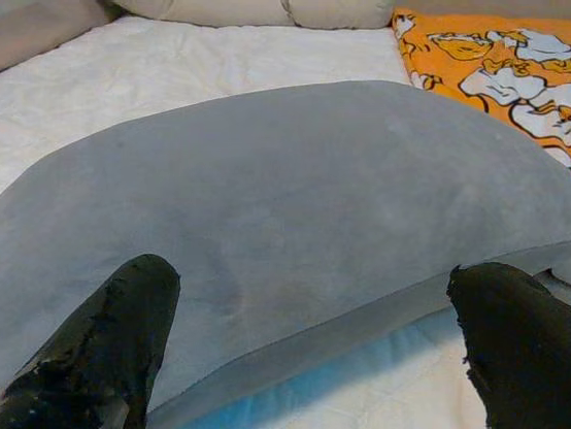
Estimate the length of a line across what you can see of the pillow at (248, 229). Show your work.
Real span ≈ 18.4 cm
Endpoints: (195, 105), (307, 367)
Span in pixels = √((307 - 195)² + (367 - 105)²) = 285 px
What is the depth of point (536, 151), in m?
0.28
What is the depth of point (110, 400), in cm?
6.5
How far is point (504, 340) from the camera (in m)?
0.08
